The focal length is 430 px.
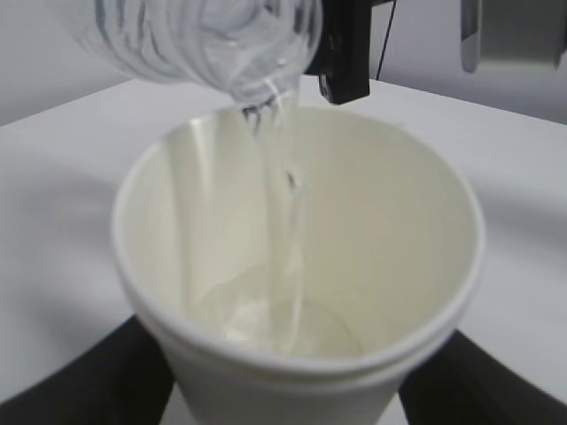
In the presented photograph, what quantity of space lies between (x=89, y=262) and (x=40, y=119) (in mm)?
232

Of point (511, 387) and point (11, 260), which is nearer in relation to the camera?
point (511, 387)

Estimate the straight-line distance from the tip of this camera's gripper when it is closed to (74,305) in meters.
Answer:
0.158

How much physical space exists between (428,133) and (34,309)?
40.4cm

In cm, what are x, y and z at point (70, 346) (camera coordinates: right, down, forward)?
(-10.1, 7.0, 20.8)

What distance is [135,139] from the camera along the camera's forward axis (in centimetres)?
40.1

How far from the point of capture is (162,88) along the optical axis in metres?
0.522

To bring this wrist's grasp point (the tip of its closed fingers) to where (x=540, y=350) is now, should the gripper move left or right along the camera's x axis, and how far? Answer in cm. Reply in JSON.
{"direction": "right", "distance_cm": 13.3}

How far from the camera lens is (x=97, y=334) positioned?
216mm

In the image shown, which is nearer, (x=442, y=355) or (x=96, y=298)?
(x=442, y=355)

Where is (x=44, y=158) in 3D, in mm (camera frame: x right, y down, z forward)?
(-193, -32, 356)

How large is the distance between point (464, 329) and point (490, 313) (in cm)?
2.4

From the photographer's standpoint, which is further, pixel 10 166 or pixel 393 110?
pixel 393 110

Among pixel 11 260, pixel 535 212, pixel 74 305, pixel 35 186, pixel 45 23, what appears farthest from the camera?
pixel 45 23

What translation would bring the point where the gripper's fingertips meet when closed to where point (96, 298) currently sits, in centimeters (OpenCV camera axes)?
(-10.3, 2.2, 11.4)

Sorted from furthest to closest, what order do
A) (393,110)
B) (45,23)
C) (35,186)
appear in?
(393,110) > (45,23) > (35,186)

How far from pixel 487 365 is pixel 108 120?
41.9 centimetres

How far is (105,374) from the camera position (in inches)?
3.07

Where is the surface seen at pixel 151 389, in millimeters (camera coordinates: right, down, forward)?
(-29, 42, 97)

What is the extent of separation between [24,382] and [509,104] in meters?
0.616

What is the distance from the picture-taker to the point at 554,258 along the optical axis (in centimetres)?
30.2

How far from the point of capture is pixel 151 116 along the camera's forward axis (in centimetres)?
45.0

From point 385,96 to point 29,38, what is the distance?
0.410 m

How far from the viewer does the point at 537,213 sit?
35.2 cm

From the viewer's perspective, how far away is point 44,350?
205 mm

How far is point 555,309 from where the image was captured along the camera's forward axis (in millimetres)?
259

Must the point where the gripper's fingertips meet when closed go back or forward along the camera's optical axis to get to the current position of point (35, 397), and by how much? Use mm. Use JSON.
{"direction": "back", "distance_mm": 50}
